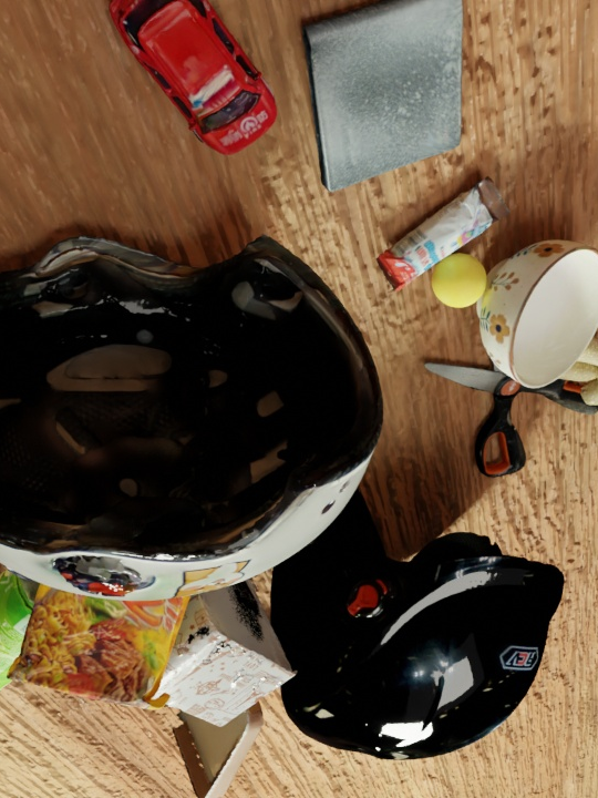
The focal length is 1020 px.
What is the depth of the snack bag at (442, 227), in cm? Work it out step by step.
Edge pixels: (384, 273), (500, 193)
True size ≈ 10.1 cm
Size in the image = sqrt((500 - 384)^2 + (273 - 193)^2) = 141 px
Distance from the camera = focal length * true size / size in the image = 1020 * 10.1 / 141 = 73.1 cm
